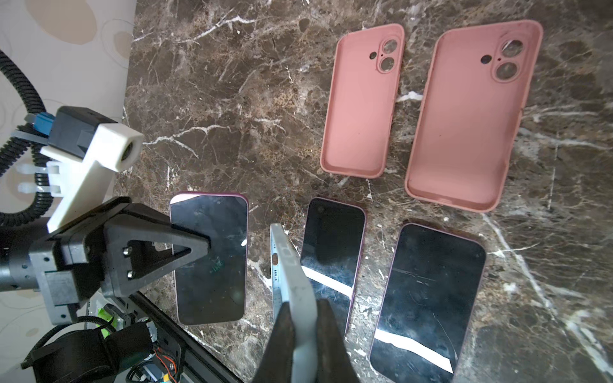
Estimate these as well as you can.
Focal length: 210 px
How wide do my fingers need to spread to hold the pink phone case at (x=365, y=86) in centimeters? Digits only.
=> 7.5
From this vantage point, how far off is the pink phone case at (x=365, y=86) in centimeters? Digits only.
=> 24.0
